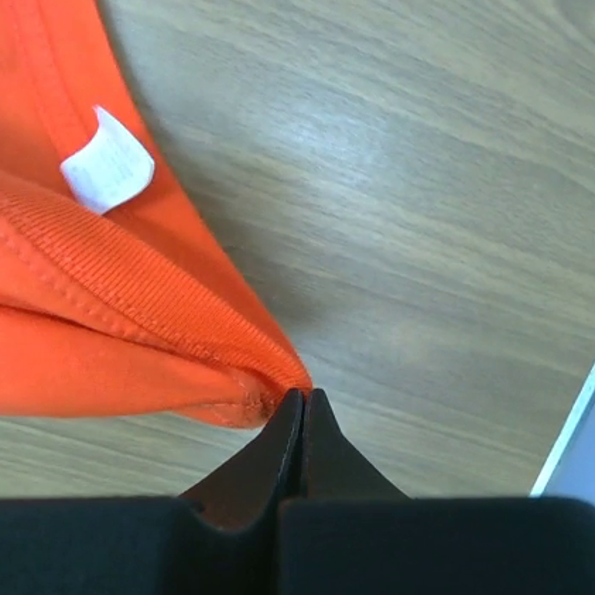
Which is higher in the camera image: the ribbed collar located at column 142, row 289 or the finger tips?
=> the ribbed collar located at column 142, row 289
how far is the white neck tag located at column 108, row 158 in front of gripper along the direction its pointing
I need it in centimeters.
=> 8.5
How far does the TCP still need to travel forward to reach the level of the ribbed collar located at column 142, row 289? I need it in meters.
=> 0.040
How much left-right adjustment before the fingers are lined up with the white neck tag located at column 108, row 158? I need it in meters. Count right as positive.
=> -0.069
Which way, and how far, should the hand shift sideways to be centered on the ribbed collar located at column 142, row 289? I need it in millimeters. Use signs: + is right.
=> -52
